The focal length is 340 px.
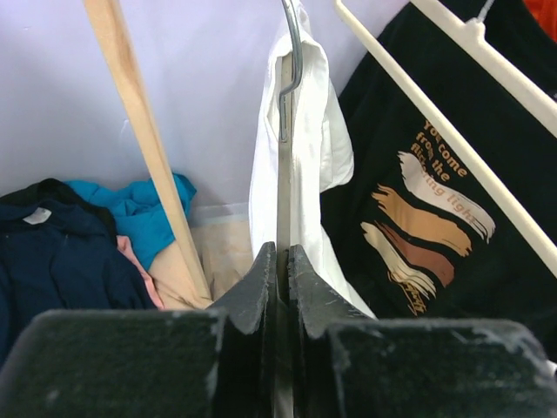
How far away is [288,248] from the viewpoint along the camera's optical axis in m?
0.14

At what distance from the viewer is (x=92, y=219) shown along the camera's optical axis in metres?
0.50

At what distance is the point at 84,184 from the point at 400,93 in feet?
1.70

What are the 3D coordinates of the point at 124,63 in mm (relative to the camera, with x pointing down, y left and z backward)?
(-78, 84, -179)

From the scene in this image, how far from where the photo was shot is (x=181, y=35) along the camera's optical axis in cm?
43.0

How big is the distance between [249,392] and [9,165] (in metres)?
0.65

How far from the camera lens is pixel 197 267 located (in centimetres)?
40.8

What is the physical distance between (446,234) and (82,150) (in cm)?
56.2

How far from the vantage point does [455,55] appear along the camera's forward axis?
34.7cm

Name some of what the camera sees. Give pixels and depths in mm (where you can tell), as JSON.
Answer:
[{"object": "bare cream hanger", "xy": [435, 113]}, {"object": "t-shirt", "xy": [318, 148]}, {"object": "silver wire hook", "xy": [294, 43]}, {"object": "wooden rack post", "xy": [139, 131], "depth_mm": 217}]

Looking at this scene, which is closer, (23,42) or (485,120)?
(485,120)

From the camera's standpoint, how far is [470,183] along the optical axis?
38.2 cm

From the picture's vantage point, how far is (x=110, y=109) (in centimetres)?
49.5

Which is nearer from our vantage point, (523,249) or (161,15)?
(523,249)

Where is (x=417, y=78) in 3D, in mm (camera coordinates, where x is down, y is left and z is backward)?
(-156, -160, -403)

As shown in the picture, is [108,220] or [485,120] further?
[108,220]

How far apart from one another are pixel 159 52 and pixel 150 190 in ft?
0.73

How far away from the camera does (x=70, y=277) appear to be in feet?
1.52
